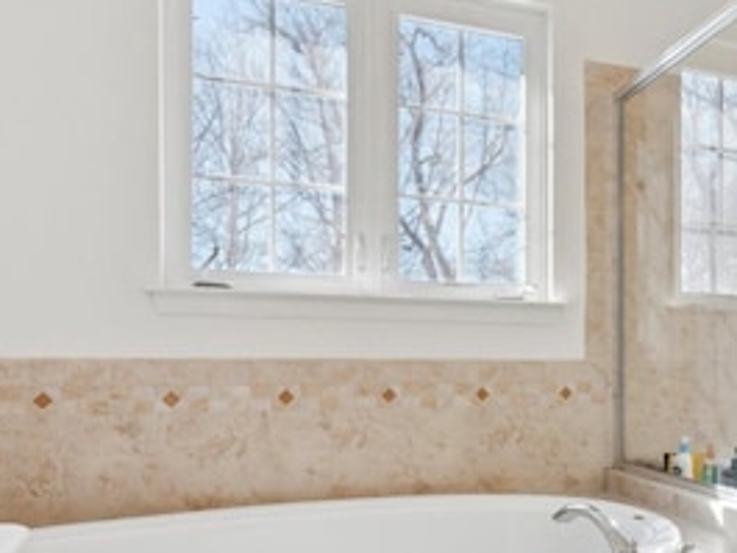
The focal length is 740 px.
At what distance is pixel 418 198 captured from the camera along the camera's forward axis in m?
2.53

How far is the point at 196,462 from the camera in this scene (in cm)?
229

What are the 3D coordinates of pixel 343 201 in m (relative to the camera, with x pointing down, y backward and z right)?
(-0.23, -2.50, -0.05)

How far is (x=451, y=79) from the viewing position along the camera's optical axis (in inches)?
103

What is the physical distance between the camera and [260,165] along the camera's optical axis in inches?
98.0

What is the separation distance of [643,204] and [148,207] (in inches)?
60.5

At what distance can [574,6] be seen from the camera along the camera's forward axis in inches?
105

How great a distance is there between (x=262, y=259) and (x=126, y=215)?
37 cm

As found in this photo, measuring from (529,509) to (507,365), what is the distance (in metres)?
0.52

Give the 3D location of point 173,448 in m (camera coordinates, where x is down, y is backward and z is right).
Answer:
(0.51, -2.29, -0.53)

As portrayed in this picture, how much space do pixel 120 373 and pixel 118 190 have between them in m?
0.52

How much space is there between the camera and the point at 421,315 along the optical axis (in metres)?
2.44

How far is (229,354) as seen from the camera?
7.73ft

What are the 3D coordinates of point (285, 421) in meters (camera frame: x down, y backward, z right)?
(0.45, -2.34, -0.23)

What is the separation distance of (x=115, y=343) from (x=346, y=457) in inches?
28.0

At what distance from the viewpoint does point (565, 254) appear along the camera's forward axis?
254 centimetres

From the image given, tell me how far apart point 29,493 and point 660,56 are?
7.81ft

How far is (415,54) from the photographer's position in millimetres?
2616
